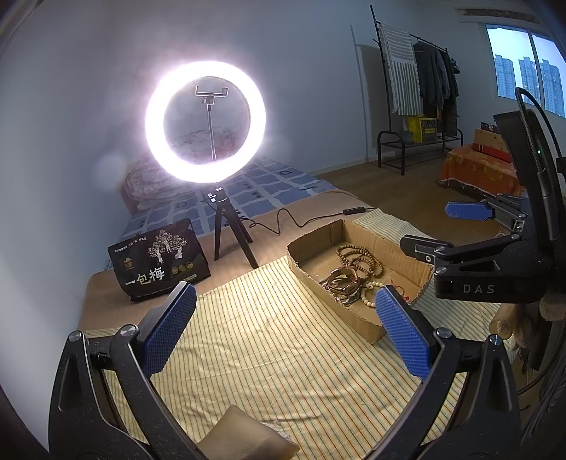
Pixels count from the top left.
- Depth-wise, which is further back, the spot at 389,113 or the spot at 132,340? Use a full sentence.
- Given the spot at 389,113 and the spot at 132,340, the farther one from the lens is the spot at 389,113.
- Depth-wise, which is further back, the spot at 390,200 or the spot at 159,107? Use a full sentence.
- Given the spot at 390,200 and the spot at 159,107, the farther one from the lens is the spot at 390,200.
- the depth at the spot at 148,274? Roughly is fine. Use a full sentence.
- Relative to the camera, the spot at 148,274 sits at a depth of 0.42 m.
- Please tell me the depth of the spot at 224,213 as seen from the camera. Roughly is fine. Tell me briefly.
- The depth of the spot at 224,213 is 0.48 m.
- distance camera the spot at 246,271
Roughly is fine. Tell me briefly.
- The spot at 246,271 is at a depth of 0.50 m.
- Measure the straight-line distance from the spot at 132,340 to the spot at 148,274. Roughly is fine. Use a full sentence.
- The real-world distance between the spot at 132,340 and the spot at 148,274 is approximately 0.45 m.
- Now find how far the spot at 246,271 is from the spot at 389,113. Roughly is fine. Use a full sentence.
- From the spot at 389,113 to the spot at 246,271 it is 1.86 m.
